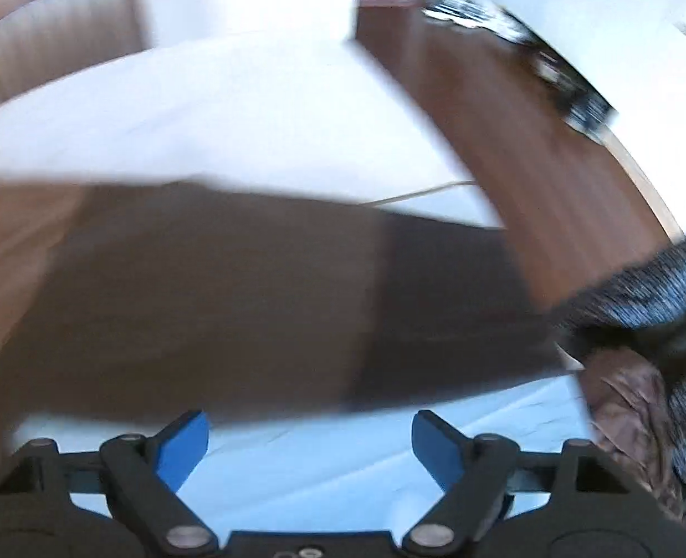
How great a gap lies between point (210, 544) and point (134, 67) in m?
0.413

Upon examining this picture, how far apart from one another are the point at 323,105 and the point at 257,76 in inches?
2.73

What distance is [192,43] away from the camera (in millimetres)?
351

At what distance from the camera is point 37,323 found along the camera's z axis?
201 mm

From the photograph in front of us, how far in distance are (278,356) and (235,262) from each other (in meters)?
0.063

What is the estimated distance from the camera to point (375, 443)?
0.195 metres

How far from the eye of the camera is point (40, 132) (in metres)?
0.282

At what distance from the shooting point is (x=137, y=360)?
0.656ft

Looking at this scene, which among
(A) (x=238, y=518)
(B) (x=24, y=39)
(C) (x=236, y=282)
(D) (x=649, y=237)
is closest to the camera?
(A) (x=238, y=518)

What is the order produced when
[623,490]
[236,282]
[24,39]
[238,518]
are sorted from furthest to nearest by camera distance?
1. [24,39]
2. [236,282]
3. [238,518]
4. [623,490]

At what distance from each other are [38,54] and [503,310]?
105.3 centimetres

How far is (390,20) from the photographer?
179.0 cm

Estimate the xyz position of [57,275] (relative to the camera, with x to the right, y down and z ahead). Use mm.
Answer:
(-179, -6, 218)

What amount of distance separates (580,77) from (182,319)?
199.2 cm

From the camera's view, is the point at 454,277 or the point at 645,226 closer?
the point at 454,277

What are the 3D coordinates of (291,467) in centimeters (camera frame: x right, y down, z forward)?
(-2.4, 9.1, 18.5)

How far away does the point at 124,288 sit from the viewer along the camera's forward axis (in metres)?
0.220

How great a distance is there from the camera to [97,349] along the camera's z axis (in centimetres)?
20.0

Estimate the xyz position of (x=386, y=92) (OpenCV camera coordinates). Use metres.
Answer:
(0.039, -0.158, 0.326)

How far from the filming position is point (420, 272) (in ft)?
0.801

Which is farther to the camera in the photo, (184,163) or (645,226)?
(645,226)

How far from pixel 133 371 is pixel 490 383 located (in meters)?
0.195

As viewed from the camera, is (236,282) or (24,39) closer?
(236,282)
